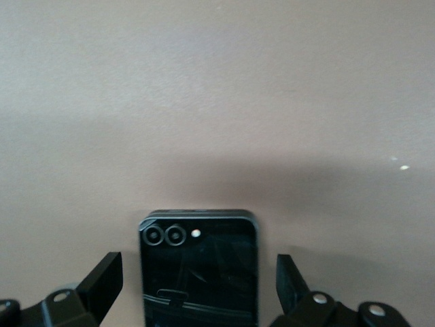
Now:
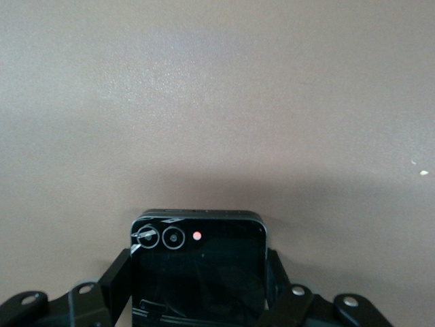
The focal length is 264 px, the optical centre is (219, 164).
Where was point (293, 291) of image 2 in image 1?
on the gripper
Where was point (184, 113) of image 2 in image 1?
[189, 109]
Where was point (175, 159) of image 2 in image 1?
[181, 153]
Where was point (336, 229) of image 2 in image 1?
[337, 214]
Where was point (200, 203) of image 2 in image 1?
[207, 194]
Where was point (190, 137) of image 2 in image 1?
[195, 132]
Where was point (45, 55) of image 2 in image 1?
[53, 58]
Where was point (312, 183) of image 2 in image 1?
[313, 171]
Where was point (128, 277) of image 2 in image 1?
on the gripper
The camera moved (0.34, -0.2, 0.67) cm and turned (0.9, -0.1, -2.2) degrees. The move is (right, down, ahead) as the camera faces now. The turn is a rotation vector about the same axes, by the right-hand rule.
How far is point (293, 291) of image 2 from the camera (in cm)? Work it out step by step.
Same point in image 1: it moves with the camera, so can't triangulate
Depth by eye ≈ 10.9 cm
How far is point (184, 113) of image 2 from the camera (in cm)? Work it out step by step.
Same point in image 1: (189, 109)
Lens distortion: small
With the camera's turn undone = (189, 109) rotated by (-0.9, 0.1, 2.2) degrees = (192, 112)
Parallax in x = 192 - 184 = 8 px, too small to triangulate
Depth by eye ≈ 14.5 cm
